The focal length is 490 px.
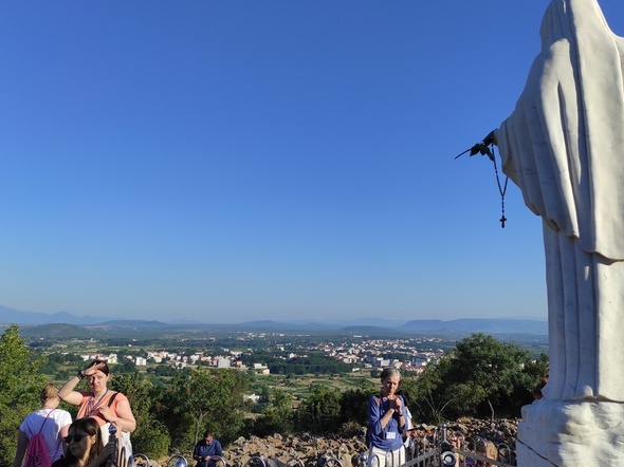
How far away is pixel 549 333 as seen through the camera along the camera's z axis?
357cm

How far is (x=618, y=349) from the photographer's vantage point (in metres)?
3.24

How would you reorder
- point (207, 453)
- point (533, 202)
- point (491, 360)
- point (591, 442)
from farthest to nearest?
point (491, 360), point (207, 453), point (533, 202), point (591, 442)

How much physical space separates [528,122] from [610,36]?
95cm

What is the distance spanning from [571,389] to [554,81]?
7.19 feet

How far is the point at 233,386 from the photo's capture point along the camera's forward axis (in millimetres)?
34215

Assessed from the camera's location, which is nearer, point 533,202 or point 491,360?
point 533,202

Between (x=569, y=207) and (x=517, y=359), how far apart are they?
2112cm

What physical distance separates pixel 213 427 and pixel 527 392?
18705 mm

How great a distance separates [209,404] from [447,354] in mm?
14473

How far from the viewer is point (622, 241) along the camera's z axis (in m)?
3.35

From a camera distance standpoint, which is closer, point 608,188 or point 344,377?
point 608,188

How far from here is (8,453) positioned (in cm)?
2151

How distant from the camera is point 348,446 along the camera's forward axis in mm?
11531

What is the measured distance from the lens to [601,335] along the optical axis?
3.26 metres

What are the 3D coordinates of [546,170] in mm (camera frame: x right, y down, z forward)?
(1689, -454, 3538)

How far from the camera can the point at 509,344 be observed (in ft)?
79.1

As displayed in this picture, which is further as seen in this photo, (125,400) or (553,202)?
(125,400)

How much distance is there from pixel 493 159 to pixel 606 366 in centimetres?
191

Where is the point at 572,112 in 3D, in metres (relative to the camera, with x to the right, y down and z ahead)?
(1.90, -0.88, 3.57)

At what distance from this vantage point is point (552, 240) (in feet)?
11.9

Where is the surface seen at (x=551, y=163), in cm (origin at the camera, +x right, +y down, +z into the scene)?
(172, -51, 352)

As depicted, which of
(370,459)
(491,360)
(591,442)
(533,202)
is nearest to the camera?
(591,442)
